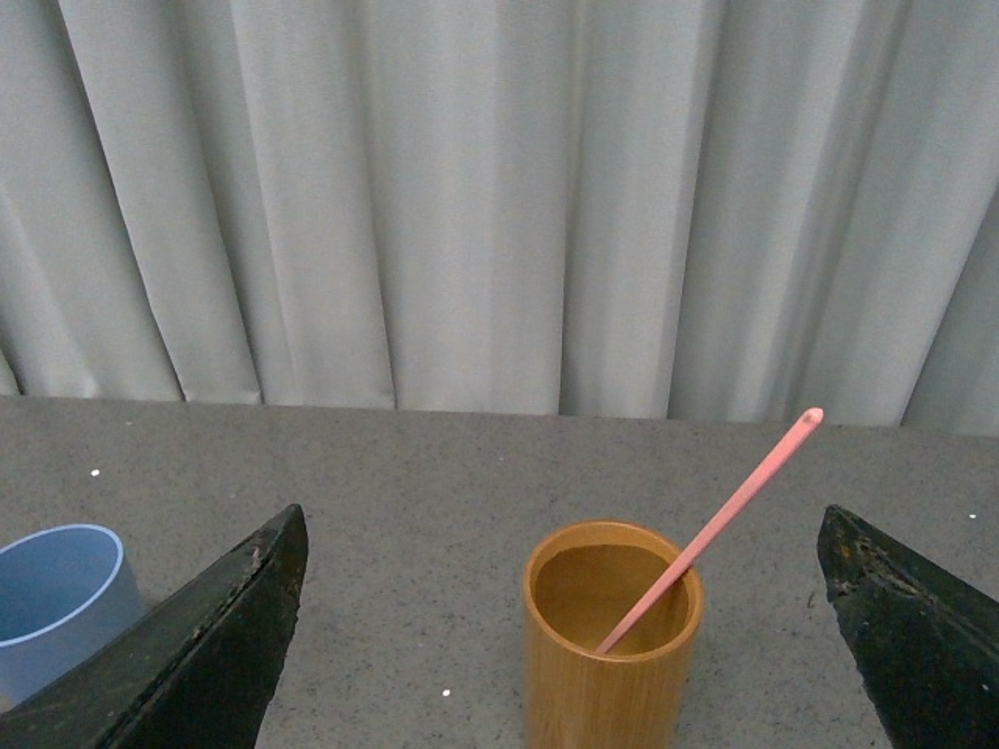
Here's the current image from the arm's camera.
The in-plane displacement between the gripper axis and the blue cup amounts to 22cm to the left and 18cm down.
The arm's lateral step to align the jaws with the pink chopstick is 11cm to the right.
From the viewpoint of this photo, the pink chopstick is 25cm away.
